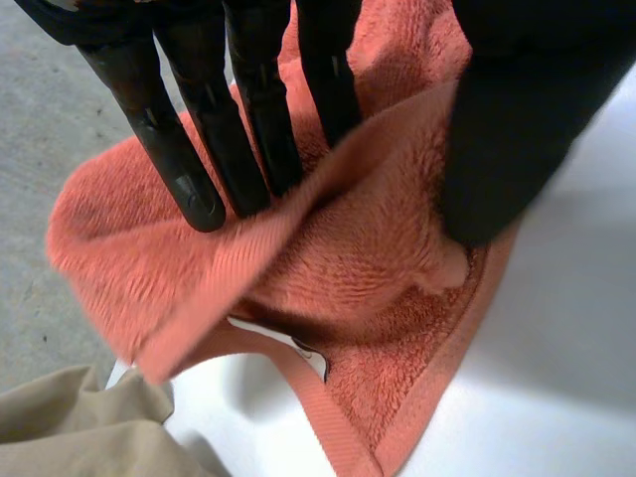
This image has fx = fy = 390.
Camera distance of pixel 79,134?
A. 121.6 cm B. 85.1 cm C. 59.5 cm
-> C.
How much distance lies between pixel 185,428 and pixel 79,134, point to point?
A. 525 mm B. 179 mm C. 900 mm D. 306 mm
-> A.
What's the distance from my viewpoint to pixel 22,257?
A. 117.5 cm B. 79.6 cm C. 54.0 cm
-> C.
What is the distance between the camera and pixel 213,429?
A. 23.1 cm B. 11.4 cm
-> A.
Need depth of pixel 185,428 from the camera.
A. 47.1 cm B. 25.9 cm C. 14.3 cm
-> B.
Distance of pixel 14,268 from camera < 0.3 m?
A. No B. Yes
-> A.
